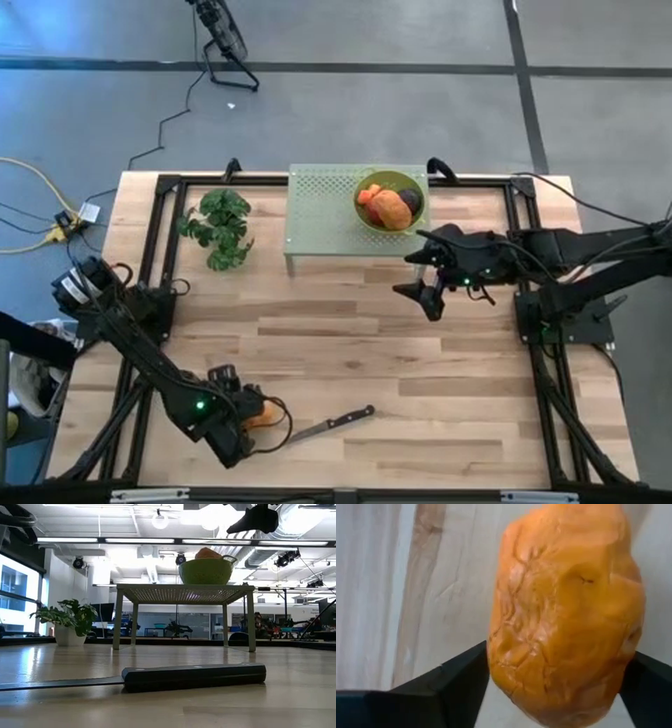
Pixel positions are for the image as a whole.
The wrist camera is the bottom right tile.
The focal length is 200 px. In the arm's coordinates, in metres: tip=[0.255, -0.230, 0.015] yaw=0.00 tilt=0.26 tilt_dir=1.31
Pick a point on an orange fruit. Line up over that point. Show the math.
Orange fruit: pixel (566, 616)
Where the gripper would land: (549, 652)
Offset right in the image ≈ -0.002 m
Offset up in the image ≈ 0.024 m
Image right, in the arm's axes = (cos(yaw), sin(yaw)) = (cos(0.00), sin(0.00)) = (1.000, 0.000)
Image up, in the arm's axes = (-sin(yaw), cos(yaw)) = (0.000, 1.000)
Move = offset right × image right + offset up × image up = -0.002 × (1.000, 0.000) + 0.024 × (0.000, 1.000) = (-0.002, 0.024) m
Goal = tip + move = (0.255, -0.230) + (-0.002, 0.024) = (0.253, -0.206) m
Length of the move = √((-0.002)² + 0.024²) = 0.024 m
Lined up to begin with (within 0.02 m)? 0.024 ≥ 0.02, so no
